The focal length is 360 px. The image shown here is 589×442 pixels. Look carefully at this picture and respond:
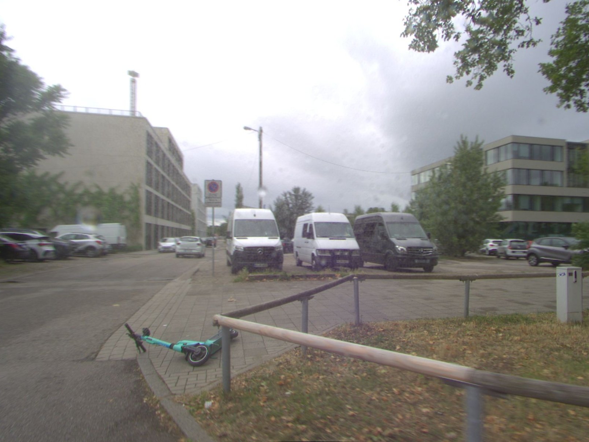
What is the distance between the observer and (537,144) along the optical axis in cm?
5395

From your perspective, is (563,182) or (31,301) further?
(563,182)

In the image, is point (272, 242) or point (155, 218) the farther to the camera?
point (155, 218)

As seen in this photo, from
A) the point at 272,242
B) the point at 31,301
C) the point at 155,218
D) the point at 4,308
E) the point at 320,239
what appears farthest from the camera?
the point at 155,218

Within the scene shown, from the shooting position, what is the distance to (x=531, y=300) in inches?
318

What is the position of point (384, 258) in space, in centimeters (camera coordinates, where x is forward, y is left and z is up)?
(1544, -392, -154)

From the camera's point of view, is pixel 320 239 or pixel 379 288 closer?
pixel 379 288

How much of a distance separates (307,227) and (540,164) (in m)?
53.7

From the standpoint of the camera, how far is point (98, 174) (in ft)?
133

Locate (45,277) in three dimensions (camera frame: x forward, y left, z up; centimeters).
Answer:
(1235, 824, -182)

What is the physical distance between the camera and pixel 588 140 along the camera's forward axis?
6896 cm

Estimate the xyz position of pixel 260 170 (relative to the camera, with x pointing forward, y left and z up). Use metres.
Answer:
(24.27, 2.27, 3.21)

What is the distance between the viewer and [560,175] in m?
55.4

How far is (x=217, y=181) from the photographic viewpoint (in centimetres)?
1303

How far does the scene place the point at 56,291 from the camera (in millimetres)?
9563

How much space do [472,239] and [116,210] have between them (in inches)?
1243

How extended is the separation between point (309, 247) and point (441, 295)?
7.46 meters

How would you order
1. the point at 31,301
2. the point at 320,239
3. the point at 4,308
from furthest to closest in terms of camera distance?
1. the point at 320,239
2. the point at 31,301
3. the point at 4,308

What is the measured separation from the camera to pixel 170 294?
919 cm

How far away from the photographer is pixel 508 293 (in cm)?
895

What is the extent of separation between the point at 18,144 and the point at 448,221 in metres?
25.9

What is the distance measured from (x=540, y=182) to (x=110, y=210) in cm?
6062

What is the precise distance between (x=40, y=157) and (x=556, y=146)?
65.4 meters
